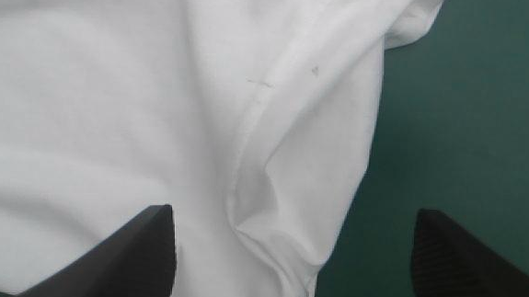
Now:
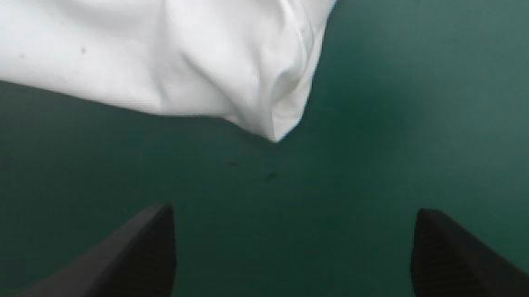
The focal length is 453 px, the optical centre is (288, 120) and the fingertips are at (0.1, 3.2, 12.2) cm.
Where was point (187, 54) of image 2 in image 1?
out of view
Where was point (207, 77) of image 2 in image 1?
out of view
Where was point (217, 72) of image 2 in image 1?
out of view
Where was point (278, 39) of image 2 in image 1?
out of view
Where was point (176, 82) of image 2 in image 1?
out of view
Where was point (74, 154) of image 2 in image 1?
out of view
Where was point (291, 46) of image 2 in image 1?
out of view
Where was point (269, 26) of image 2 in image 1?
[269, 292]
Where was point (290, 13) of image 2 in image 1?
[287, 285]
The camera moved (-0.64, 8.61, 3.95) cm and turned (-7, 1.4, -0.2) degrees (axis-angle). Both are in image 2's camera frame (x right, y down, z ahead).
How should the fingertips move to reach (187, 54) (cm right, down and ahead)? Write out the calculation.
In image 1: out of view, so can't triangulate
Depth: about 18.1 cm
Right of the camera = (x - centre x) * depth / focal length = (187 - 288) * 18.1 / 453 = -4.0 cm
Down from the camera = (y - centre y) * depth / focal length = (54 - 120) * 18.1 / 453 = -2.6 cm
Offset = (right, down, depth) - fingertips = (-4.0, -2.6, 18.1) - (0.1, 3.2, 12.2) = (-4.1, -5.8, 5.9) cm
Between the fingers? no
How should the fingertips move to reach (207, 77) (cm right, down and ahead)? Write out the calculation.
In image 1: out of view, so can't triangulate
Depth: about 18.0 cm
Right of the camera = (x - centre x) * depth / focal length = (207 - 288) * 18.0 / 453 = -3.2 cm
Down from the camera = (y - centre y) * depth / focal length = (77 - 120) * 18.0 / 453 = -1.7 cm
Offset = (right, down, depth) - fingertips = (-3.2, -1.7, 18.0) - (0.1, 3.2, 12.2) = (-3.3, -4.9, 5.8) cm
Between the fingers? no
